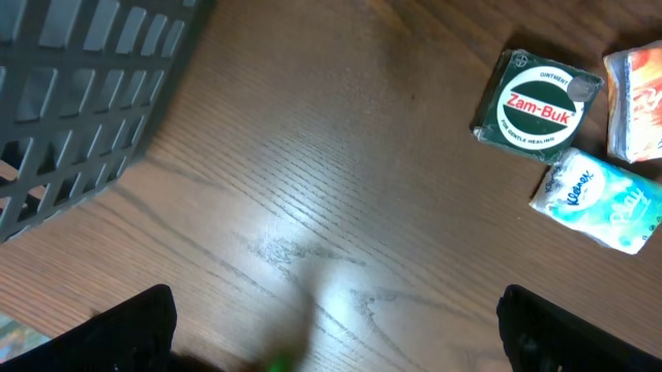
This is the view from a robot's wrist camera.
Input: From where the fingers are now, what move reaches the dark green Zam-Buk tin seen at (534, 107)? Give all three directions.
A) 14 cm to the right, 2 cm down, 16 cm forward B) 14 cm to the left, 2 cm down, 16 cm forward C) 14 cm to the left, 2 cm up, 16 cm forward D) 14 cm to the right, 2 cm up, 16 cm forward
Output: D) 14 cm to the right, 2 cm up, 16 cm forward
Input: Forward gap along the gripper's axis between gripper tips and the light blue packet seen at (603, 200)?
A) 21 cm B) 13 cm
Output: B) 13 cm
Input: For the next grasp on the light blue packet seen at (603, 200), shift left or shift right?
A) left B) right
Output: B) right
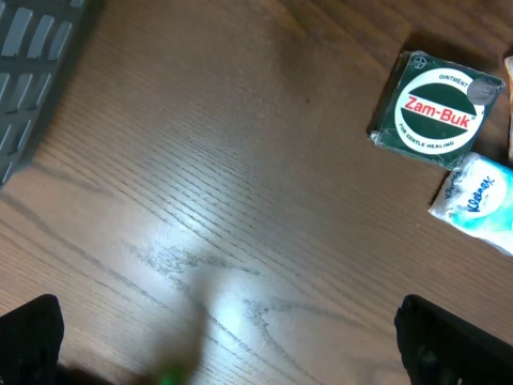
Input: From where the fingers are now, what move reaches the dark green Zam-Buk tin seen at (440, 95)? Give all three directions.
A) 14 cm to the right, 3 cm up, 16 cm forward B) 14 cm to the left, 3 cm down, 16 cm forward C) 14 cm to the right, 3 cm down, 16 cm forward D) 14 cm to the left, 3 cm up, 16 cm forward
Output: A) 14 cm to the right, 3 cm up, 16 cm forward
Input: Forward gap along the gripper's axis between gripper tips and the light blue packet seen at (499, 204)?
A) 3 cm B) 14 cm C) 6 cm D) 30 cm
Output: B) 14 cm
Input: For the next grasp on the light blue packet seen at (499, 204), shift left or shift right?
A) right B) left
Output: A) right
